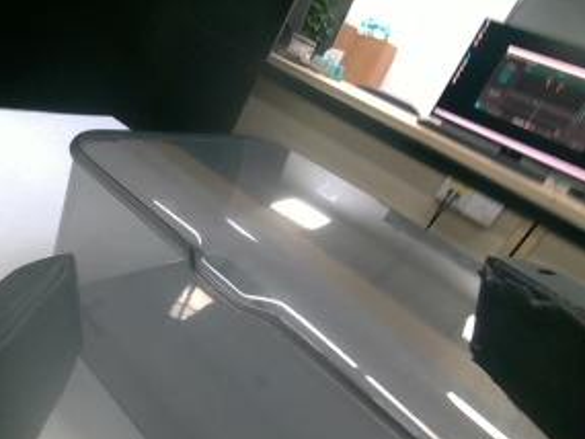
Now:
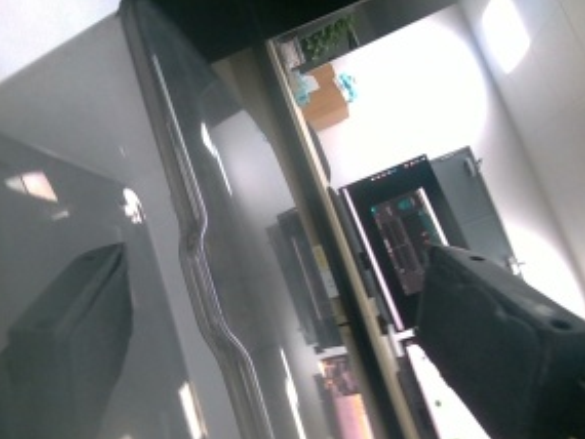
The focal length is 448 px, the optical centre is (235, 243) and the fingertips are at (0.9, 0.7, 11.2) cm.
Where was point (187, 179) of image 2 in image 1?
[171, 222]
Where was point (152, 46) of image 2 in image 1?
[110, 167]
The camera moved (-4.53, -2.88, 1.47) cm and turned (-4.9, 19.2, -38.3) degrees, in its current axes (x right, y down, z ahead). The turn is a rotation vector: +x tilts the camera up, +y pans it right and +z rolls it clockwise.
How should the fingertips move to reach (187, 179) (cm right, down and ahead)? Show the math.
In image 1: (171, 222)
Lens distortion: small
Without the rotation = (171, 222) rotated by (4.9, -19.2, 38.3) degrees = (59, 90)
Shift in x = 59 − 187 = -128 px
Pixels from centre = 59 − 235 = -176 px
Depth = (focal length × move right − pixels from centre × move ahead) ÷ shift = (448 × (-4.53) − (-176) × 1.47) ÷ (-128) = (-2029.44 − (-258.72)) ÷ (-128) = -1770.72 ÷ (-128) = 13.8 cm
Right of the camera = (x − centre x) × depth ÷ focal length = (187 − 235) × 13.8 ÷ 448 = -1.5 cm
Down from the camera = (y − centre y) × depth ÷ focal length = (179 − 243) × 13.8 ÷ 448 = -2.0 cm
From the fingertips = (right, down, depth) − fingertips = (-1.5, -2.0, 13.8) − (0.9, 0.7, 11.2) = (-2.4, -2.7, 2.6) cm
Between the fingers? no
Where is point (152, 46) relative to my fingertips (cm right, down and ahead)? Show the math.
In image 1: (110, 167)
Lens distortion: small
Without the rotation = (110, 167) rotated by (4.9, -19.2, 38.3) degrees = (38, -10)
Shift in x = 38 − 152 = -114 px
Pixels from centre = 38 − 235 = -197 px
Depth = (focal length × move right − pixels from centre × move ahead) ÷ shift = (448 × (-4.53) − (-197) × 1.47) ÷ (-114) = (-2029.44 − (-289.59)) ÷ (-114) = -1739.85 ÷ (-114) = 15.3 cm
Right of the camera = (x − centre x) × depth ÷ focal length = (152 − 235) × 15.3 ÷ 448 = -2.8 cm
Down from the camera = (y − centre y) × depth ÷ focal length = (46 − 243) × 15.3 ÷ 448 = -6.7 cm
From the fingertips = (right, down, depth) − fingertips = (-2.8, -6.7, 15.3) − (0.9, 0.7, 11.2) = (-3.7, -7.4, 4.1) cm
Between the fingers? no
